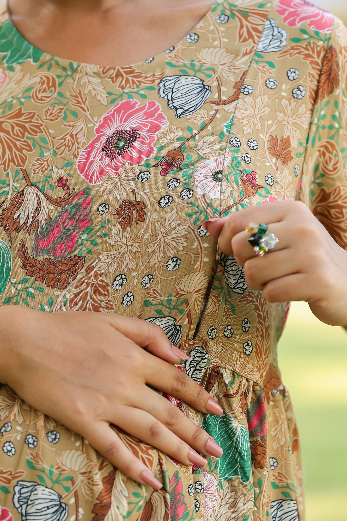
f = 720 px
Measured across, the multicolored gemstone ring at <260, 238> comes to 2.5 centimeters.
